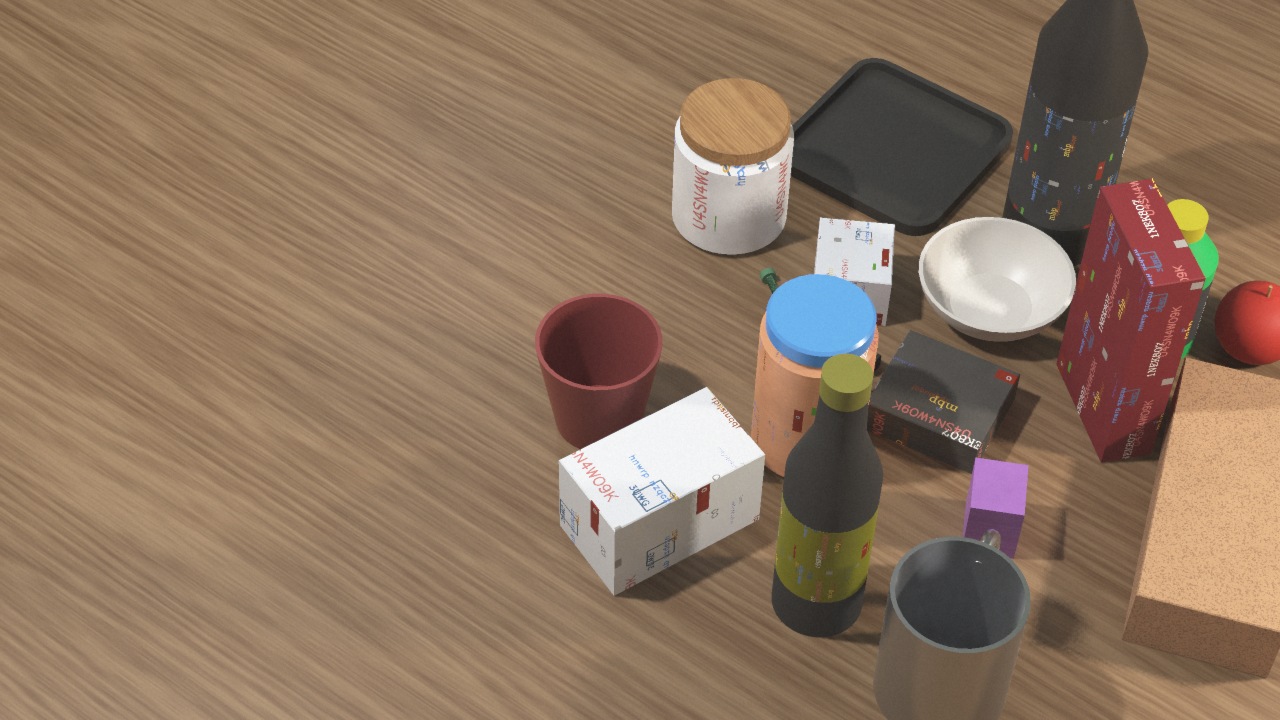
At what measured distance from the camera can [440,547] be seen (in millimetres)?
1483

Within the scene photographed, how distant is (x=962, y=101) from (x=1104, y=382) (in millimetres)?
339

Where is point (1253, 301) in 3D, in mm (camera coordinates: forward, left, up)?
(1564, -432, 41)

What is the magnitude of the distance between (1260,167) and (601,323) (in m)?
0.560

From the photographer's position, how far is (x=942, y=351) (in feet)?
5.130

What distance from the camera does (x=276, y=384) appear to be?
1572 mm

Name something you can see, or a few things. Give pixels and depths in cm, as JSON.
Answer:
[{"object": "bowl", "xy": [996, 278], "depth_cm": 164.4}, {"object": "block", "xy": [996, 502], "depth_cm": 145.4}]

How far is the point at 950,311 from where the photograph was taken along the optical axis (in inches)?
63.76

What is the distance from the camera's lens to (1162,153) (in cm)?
173.8

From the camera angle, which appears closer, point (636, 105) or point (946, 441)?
point (946, 441)

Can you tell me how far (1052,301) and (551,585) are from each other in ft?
1.420

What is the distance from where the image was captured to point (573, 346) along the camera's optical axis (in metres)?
1.541

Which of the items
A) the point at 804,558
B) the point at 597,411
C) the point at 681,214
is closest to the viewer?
the point at 804,558

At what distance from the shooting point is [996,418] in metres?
1.531

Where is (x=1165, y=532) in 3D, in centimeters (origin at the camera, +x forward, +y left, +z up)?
(143.6, -34.0, -11.1)

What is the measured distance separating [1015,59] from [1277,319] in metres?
0.358

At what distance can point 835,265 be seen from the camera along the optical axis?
159.2 cm
